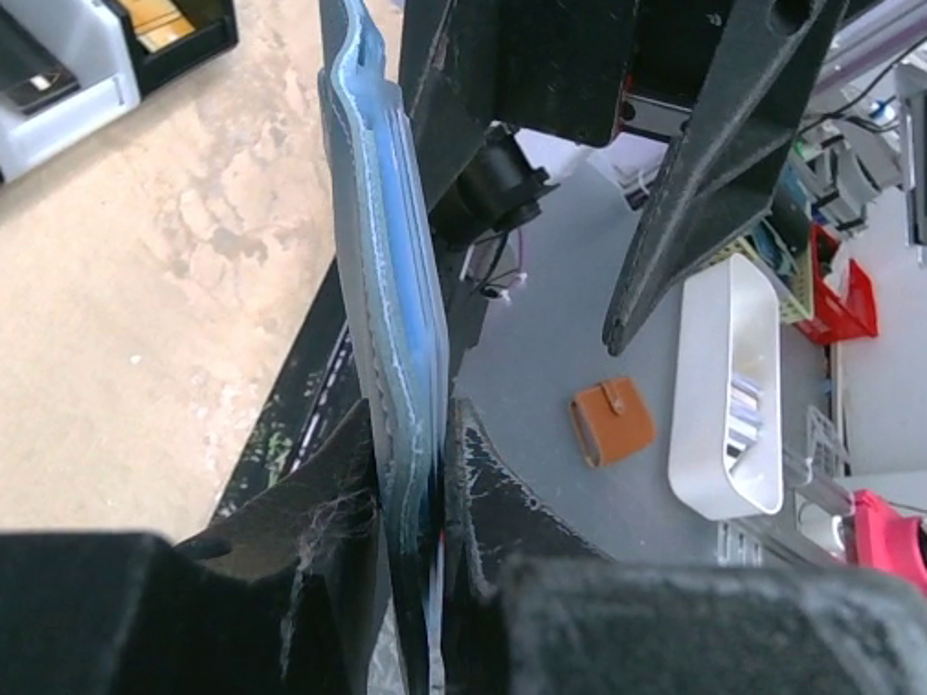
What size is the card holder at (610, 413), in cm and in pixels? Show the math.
Actual span ≈ 7.8 cm
Edge pixels: (595, 386), (626, 455)
Span in the image = √((626 − 595)² + (455 − 386)²) = 76 px
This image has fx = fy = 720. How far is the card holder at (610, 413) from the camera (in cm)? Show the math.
Depth = focal length × actual span / span in the image = 720 × 7.8 / 76 = 73.9 cm
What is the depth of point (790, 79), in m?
0.167
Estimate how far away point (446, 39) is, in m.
0.173
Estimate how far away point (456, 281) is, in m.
0.700
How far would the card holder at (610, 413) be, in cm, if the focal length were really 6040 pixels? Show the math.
Depth = focal length × actual span / span in the image = 6040 × 7.8 / 76 = 619.9 cm
